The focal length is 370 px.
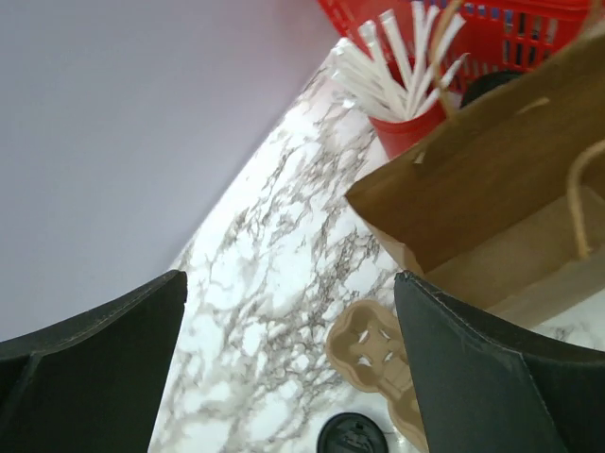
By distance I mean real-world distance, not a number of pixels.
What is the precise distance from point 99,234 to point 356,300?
1.451 ft

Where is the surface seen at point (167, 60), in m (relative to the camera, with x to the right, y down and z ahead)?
(-0.211, -0.262, 0.564)

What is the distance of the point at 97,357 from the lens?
8.6 centimetres

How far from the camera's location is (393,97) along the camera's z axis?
1.645ft

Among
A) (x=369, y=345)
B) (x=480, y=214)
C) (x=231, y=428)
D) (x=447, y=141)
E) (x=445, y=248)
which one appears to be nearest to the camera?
(x=447, y=141)

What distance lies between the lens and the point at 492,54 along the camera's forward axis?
459mm

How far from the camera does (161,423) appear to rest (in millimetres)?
630

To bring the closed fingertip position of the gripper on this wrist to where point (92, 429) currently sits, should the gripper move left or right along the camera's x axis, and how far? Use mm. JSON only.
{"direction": "left", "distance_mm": 42}

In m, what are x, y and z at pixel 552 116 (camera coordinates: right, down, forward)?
(0.203, -0.094, 0.300)

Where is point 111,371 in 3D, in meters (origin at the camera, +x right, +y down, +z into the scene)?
(-0.049, 0.035, 0.092)

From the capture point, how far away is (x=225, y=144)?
2.332 ft

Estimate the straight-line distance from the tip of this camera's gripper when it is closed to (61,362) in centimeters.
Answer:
8.7

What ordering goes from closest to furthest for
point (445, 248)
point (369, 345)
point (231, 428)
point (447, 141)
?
point (447, 141), point (445, 248), point (369, 345), point (231, 428)

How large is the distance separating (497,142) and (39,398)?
330mm

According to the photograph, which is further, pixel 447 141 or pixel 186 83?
pixel 186 83

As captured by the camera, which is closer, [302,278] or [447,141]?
[447,141]

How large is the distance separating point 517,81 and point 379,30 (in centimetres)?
38.0

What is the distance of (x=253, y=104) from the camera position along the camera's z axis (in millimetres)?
711

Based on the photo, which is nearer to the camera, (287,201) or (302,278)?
(302,278)

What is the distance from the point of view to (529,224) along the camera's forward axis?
49.1 centimetres

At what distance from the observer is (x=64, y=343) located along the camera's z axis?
0.252 ft

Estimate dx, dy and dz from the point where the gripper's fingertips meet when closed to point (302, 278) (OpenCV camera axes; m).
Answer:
(0.003, 0.060, 0.461)

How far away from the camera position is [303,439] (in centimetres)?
52.0

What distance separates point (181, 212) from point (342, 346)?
0.404m

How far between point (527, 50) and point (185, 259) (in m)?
0.646

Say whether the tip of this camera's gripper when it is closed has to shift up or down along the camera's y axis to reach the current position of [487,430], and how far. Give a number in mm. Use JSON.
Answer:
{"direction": "down", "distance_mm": 22}
